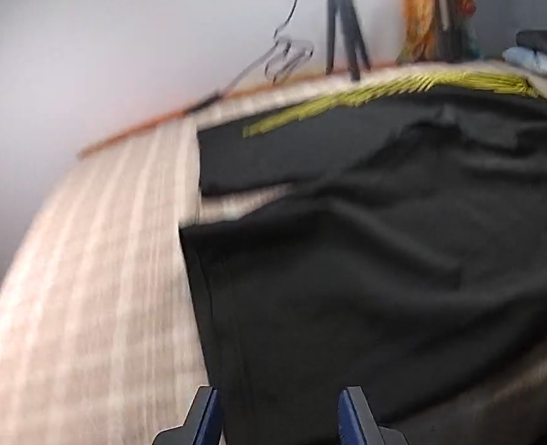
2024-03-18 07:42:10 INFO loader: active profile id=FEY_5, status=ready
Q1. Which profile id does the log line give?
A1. The profile id in the log line is FEY_5.

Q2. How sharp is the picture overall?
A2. Soft and somewhat blurry

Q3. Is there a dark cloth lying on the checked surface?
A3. Yes, a dark cloth is lying on the checked surface.

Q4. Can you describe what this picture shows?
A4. A dark cloth with yellow fringe along its far side lies on a pale checked surface, with two gripper fingertips at the bottom edge and a cable and dark legs near the wall behind.

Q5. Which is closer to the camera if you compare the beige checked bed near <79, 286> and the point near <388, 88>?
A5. beige checked bed

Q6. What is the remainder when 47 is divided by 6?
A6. The remainder is 5.

